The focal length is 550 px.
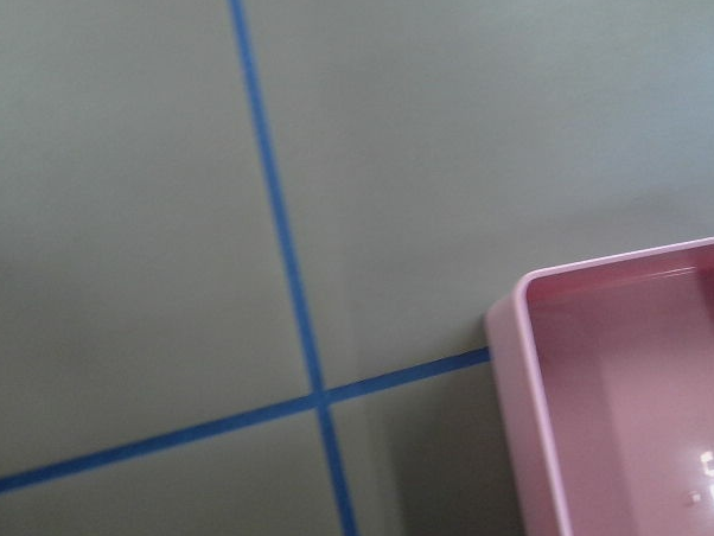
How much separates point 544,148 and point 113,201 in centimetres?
31.1

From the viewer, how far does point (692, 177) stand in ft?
1.32

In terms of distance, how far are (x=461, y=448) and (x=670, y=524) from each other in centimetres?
14.8

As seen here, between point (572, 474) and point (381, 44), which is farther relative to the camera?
point (381, 44)

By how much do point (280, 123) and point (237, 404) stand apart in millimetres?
199

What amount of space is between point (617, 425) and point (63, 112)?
0.45m

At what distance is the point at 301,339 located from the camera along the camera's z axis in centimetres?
37.8

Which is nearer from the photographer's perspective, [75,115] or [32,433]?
[32,433]

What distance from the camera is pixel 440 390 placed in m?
0.38

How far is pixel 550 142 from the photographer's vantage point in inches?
15.87

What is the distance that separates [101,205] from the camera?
15.25 inches

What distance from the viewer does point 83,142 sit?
0.39 m

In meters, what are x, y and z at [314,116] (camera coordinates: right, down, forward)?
(-0.031, -0.110, 0.401)

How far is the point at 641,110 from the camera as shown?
408 millimetres

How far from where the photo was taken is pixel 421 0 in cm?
41.6

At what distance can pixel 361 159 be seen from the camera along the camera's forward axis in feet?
1.30

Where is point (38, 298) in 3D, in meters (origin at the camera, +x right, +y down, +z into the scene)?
(-0.216, 0.021, 0.377)

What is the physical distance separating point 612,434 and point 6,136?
0.47 m

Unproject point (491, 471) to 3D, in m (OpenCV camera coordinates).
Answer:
(0.090, 0.136, 0.368)

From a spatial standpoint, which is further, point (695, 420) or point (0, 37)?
point (0, 37)

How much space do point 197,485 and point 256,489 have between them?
39mm
